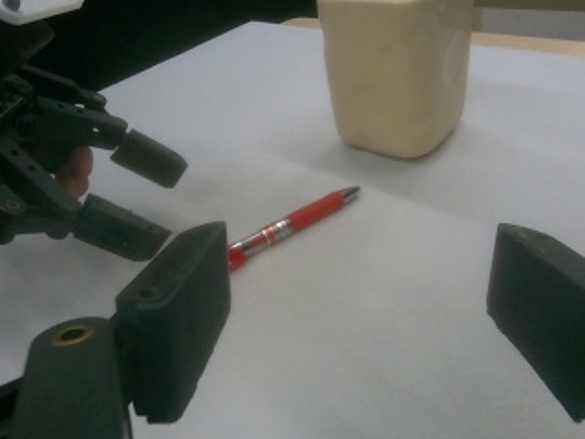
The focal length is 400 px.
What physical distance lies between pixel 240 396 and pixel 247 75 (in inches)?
15.30

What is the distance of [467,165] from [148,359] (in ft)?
0.855

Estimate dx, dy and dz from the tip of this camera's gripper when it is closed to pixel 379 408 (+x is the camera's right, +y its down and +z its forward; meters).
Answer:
(0.020, 0.074, 0.055)

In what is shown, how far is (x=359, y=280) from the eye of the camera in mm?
218

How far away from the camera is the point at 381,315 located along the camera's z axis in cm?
19.9

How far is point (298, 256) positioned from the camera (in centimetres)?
24.1

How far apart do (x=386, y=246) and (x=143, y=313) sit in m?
0.185

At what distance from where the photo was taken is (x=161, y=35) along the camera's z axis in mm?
1070

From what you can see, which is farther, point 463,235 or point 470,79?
point 470,79

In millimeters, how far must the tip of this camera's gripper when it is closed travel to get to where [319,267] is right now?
123

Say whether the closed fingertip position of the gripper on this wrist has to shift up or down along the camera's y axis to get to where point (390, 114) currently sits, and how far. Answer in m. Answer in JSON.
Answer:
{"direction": "up", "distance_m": 0.078}

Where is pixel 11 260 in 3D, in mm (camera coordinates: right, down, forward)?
(-197, 29, 294)

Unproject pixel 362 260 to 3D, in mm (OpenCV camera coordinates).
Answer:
(41, 24, 229)

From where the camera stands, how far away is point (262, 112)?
15.61 inches

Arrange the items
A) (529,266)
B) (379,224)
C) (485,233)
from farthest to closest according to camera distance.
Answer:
(379,224) > (485,233) > (529,266)

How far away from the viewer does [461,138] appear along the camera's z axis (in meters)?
0.300

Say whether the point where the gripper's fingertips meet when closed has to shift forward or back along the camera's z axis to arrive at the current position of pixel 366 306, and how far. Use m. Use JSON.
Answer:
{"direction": "forward", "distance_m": 0.094}

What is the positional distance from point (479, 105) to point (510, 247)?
0.949ft

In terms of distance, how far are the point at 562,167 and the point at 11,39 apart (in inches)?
12.57

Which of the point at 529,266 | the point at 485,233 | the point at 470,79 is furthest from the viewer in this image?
the point at 470,79

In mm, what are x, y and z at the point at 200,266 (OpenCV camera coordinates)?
(-18, 9, 81)

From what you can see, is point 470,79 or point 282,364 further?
point 470,79

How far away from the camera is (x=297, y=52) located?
1.670 ft

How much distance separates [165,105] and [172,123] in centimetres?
5.3

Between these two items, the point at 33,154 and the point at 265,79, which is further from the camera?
the point at 265,79

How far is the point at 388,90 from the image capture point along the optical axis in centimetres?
25.4

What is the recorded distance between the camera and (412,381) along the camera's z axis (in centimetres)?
17.2
